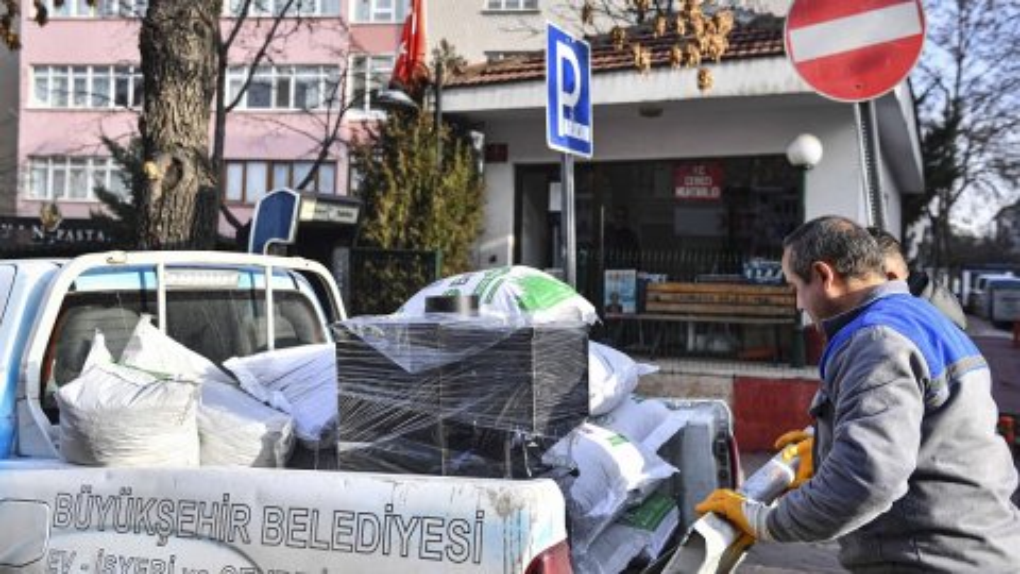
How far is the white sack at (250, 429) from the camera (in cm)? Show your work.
Endpoints: (196, 423), (292, 423)
Real span ≈ 28.9 cm
Span in pixels = 292 - 196 = 96 px
Focal length ≈ 940 px
Distance from the camera = focal length * real span / span in pixels = 940 * 28.9 / 96 = 283.0 cm
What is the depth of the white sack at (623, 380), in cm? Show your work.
Endpoints: (594, 341), (594, 416)
Real span ≈ 25.5 cm
Span in pixels = 416 - 341 = 75 px
Distance from the camera = focal length * real span / span in pixels = 940 * 25.5 / 75 = 319.6 cm
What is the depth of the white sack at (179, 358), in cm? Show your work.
Endpoints: (141, 316), (234, 384)
Real span ≈ 39.2 cm
Span in pixels = sqrt((234 - 141)^2 + (384 - 316)^2) = 115 px
Distance from the camera = focal length * real span / span in pixels = 940 * 39.2 / 115 = 320.4 cm
